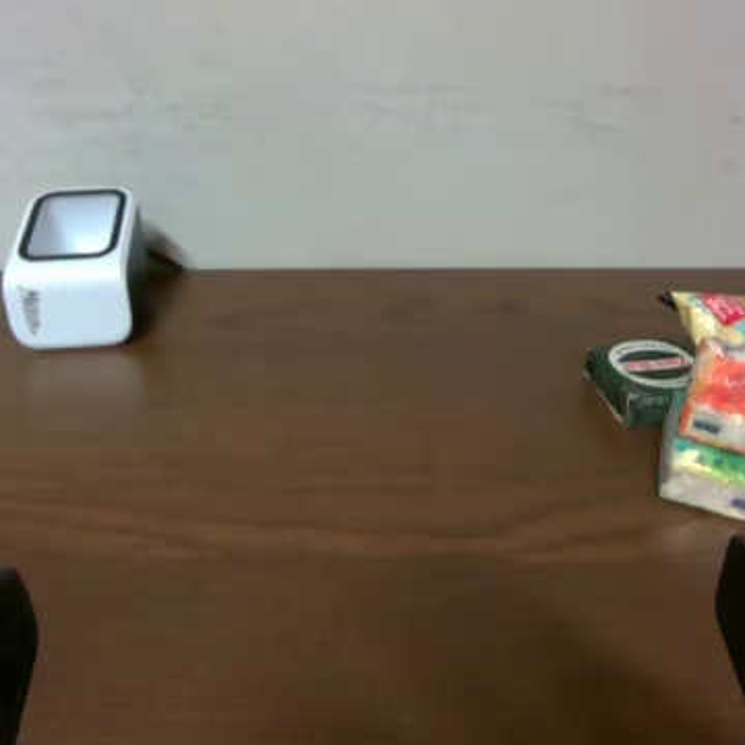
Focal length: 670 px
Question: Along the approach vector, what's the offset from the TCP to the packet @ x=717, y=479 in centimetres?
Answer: 20.8cm.

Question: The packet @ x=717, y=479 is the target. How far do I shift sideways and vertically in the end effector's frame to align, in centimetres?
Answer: 17.7cm to the right / 11.6cm down.

